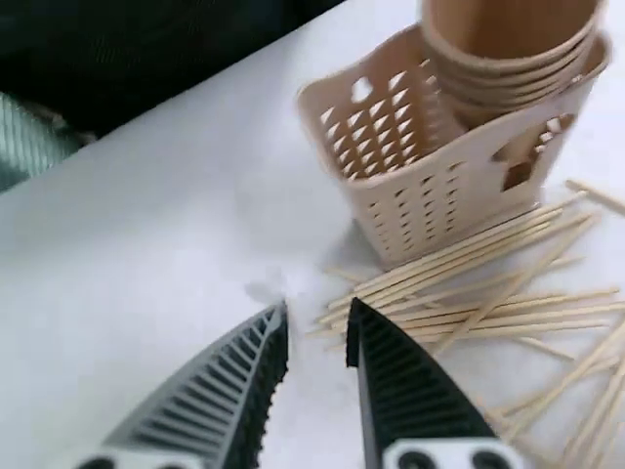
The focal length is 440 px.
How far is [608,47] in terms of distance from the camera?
0.197 meters

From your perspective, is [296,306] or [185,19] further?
[185,19]

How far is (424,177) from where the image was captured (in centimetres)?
22.6

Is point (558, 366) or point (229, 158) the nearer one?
point (558, 366)

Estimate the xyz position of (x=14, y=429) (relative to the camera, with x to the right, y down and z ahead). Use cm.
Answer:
(-27.0, 17.5, 39.7)

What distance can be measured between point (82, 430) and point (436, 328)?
12.12 inches

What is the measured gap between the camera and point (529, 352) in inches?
12.03

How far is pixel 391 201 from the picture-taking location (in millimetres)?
239

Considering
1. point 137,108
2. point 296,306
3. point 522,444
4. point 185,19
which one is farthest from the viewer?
point 137,108

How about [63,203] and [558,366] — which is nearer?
[558,366]

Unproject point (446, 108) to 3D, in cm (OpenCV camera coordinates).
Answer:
(7.2, -6.8, 23.7)

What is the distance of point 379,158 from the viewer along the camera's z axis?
1.081 feet

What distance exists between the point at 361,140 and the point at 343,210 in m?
0.095

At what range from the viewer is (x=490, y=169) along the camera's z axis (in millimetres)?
250

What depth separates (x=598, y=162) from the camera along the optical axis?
0.341 metres

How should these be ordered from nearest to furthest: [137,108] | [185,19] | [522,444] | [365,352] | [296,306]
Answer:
[365,352] → [522,444] → [296,306] → [185,19] → [137,108]

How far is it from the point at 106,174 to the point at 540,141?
42.2 centimetres

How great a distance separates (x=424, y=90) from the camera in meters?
0.276

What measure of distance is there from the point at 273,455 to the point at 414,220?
20.2 centimetres

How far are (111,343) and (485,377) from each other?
0.316 meters

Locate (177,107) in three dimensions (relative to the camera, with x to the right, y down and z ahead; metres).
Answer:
(-0.150, -0.142, 0.492)

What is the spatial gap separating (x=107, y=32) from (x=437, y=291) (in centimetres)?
38.7

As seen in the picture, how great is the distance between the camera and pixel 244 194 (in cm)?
42.3
